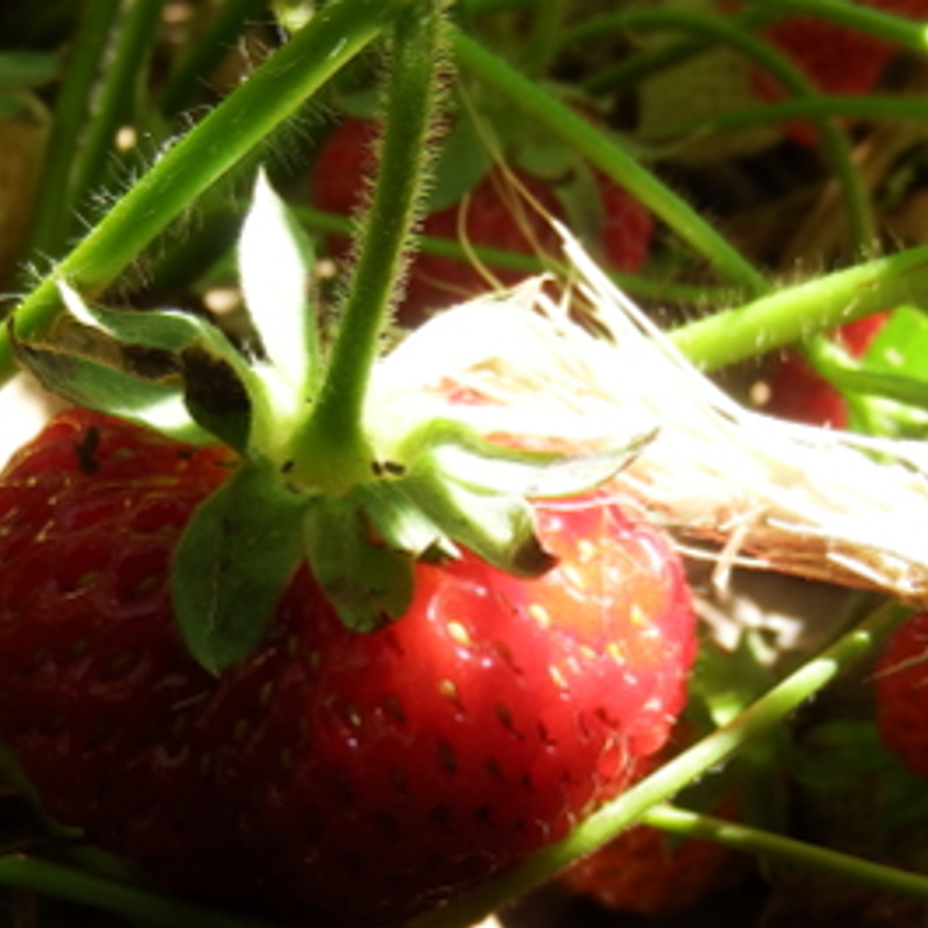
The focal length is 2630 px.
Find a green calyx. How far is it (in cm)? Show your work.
Pixel: (281, 425)
Opposite edges: (57, 327), (541, 572)
Size in pixels = √((541 - 57)² + (572 - 327)²) = 542 px
Actual size ≈ 2.7 cm
Depth = focal length × actual size / size in pixels = 2630 × 2.7 / 542 = 13.1 cm
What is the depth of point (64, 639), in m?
0.133
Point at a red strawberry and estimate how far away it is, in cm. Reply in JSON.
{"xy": [316, 698], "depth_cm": 13.1}
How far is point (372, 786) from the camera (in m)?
0.131
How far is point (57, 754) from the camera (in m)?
0.135
